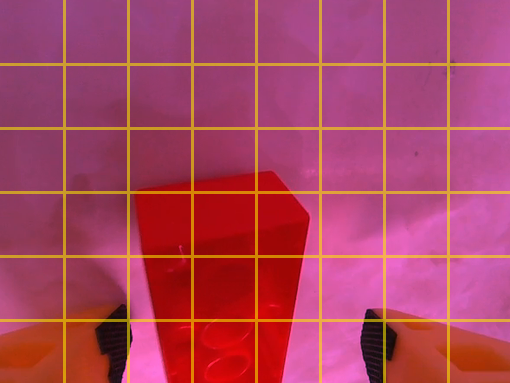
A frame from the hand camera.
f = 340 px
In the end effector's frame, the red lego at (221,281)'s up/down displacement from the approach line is 27 mm up.
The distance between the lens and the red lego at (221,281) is 68 mm.
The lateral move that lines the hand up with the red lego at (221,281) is 5 mm left.
